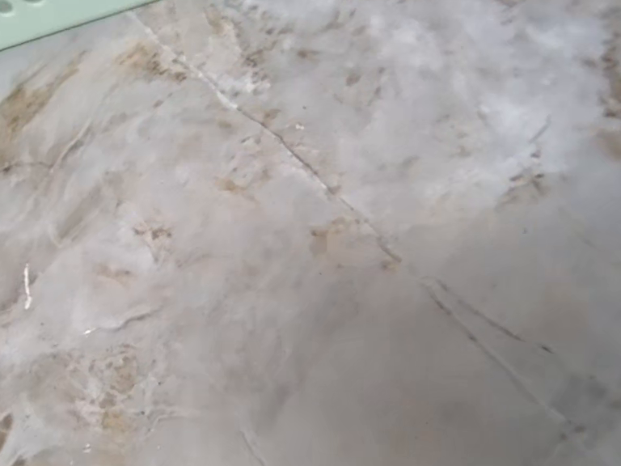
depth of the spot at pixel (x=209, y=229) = 190 millimetres
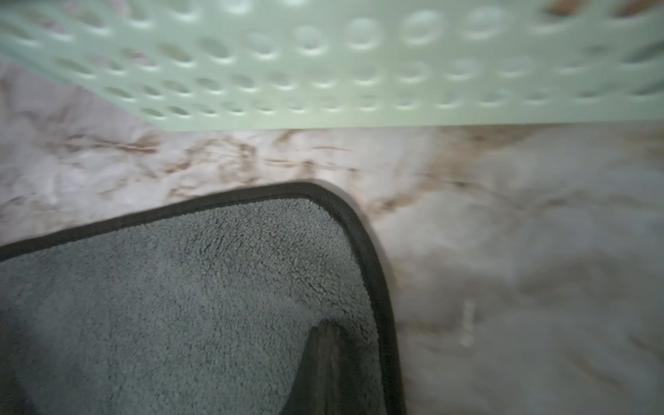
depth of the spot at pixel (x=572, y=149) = 94 millimetres
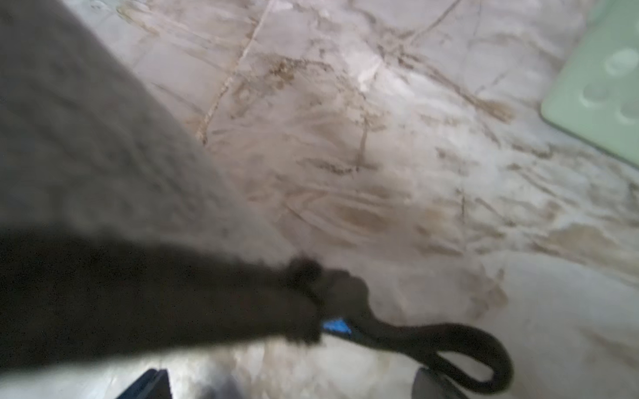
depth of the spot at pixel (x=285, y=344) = 110 millimetres
